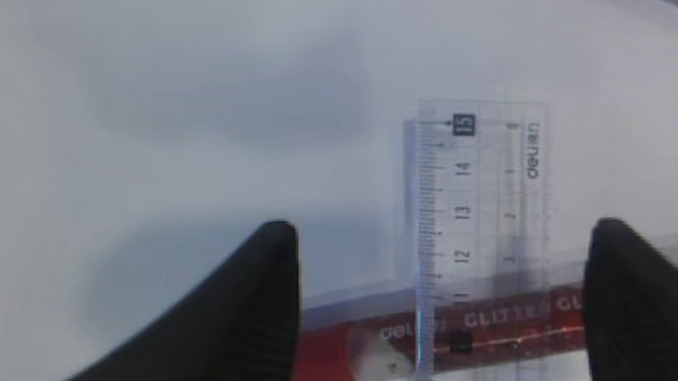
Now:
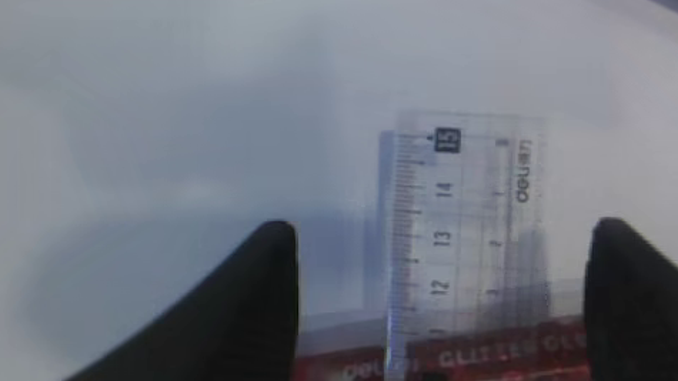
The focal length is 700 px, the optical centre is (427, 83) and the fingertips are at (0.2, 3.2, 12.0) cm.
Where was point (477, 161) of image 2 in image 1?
[491, 143]
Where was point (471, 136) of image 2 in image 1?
[485, 120]
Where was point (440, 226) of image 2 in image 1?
[460, 201]
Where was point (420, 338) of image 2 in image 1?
[446, 302]
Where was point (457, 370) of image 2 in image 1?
[480, 329]
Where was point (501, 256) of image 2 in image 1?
[516, 226]
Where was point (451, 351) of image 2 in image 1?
[475, 313]
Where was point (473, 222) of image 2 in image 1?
[489, 197]
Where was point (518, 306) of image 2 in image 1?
[533, 271]
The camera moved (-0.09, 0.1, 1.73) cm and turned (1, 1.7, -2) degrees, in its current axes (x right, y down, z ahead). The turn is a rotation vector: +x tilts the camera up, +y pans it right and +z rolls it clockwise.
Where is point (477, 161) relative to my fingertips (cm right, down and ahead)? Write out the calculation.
Same point in image 1: (491, 143)
Lens distortion: small
With the camera's turn undone = (491, 143) rotated by (-1, -1.7, 2) degrees = (468, 157)
Shift in x = 468 - 477 = -9 px, too small to triangulate
Estimated depth ≈ 14.0 cm
Right of the camera = (x - centre x) · depth / focal length = (477 - 427) · 14.0 / 700 = 1.0 cm
Down from the camera = (y - centre y) · depth / focal length = (161 - 83) · 14.0 / 700 = 1.6 cm
Offset = (right, down, depth) - fingertips = (1.0, 1.6, 14.0) - (0.2, 3.2, 12.0) = (0.8, -1.6, 2.0) cm
Between the fingers? no
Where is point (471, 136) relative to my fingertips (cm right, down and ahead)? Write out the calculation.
Same point in image 1: (485, 120)
Lens distortion: small
With the camera's turn undone = (485, 120) rotated by (-1, -1.7, 2) degrees = (463, 134)
Shift in x = 463 - 471 = -8 px, too small to triangulate
Estimated depth ≈ 14.0 cm
Right of the camera = (x - centre x) · depth / focal length = (471 - 427) · 14.0 / 700 = 0.9 cm
Down from the camera = (y - centre y) · depth / focal length = (136 - 83) · 14.0 / 700 = 1.1 cm
Offset = (right, down, depth) - fingertips = (0.9, 1.1, 14.0) - (0.2, 3.2, 12.0) = (0.7, -2.1, 2.0) cm
Between the fingers? no
